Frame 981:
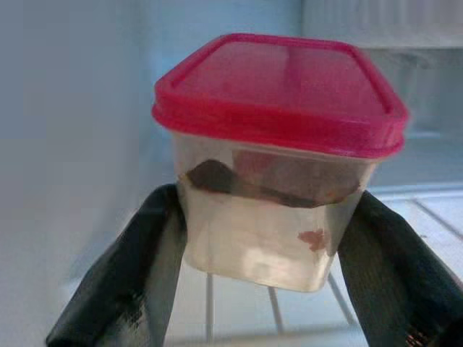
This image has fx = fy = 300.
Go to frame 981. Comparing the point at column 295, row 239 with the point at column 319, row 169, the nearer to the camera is the point at column 319, row 169.
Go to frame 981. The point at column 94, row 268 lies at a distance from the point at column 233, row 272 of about 0.051 meters.
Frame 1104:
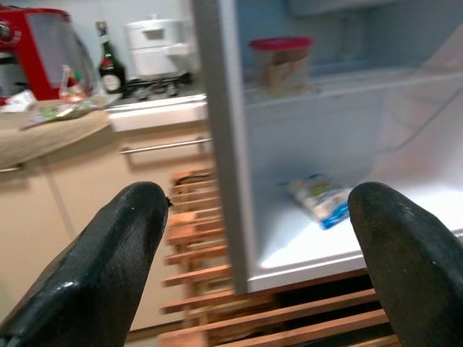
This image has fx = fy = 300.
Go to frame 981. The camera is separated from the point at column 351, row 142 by 0.061 meters.
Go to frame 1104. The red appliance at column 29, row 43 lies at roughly 0.871 meters from the camera.
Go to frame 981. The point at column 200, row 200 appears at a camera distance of 0.085 meters.
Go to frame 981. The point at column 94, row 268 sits 0.063 meters from the camera.
